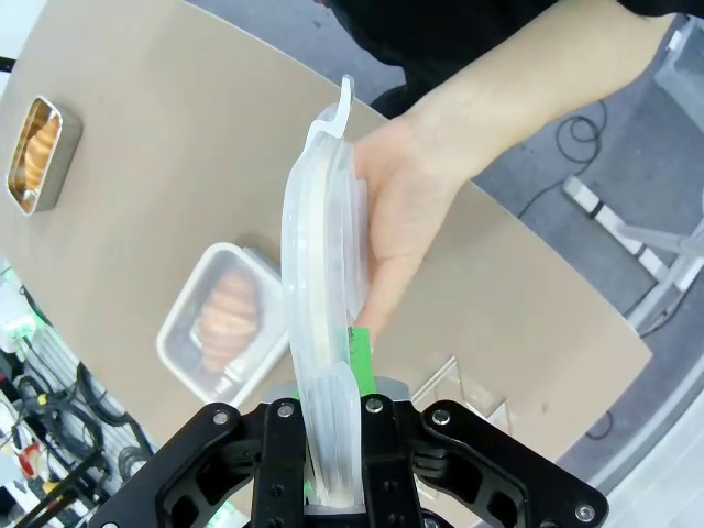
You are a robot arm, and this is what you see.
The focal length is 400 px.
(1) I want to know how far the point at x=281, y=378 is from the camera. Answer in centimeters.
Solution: 48.0 centimeters
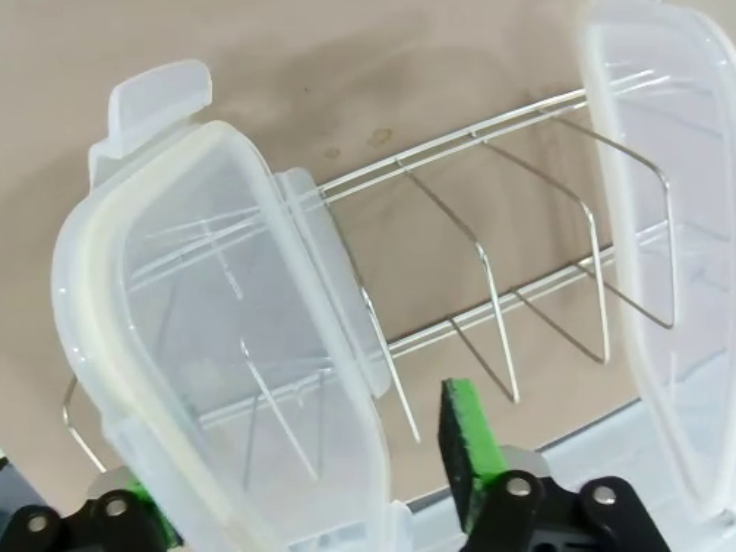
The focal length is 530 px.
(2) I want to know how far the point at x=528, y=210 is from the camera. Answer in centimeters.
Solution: 25.0 centimeters
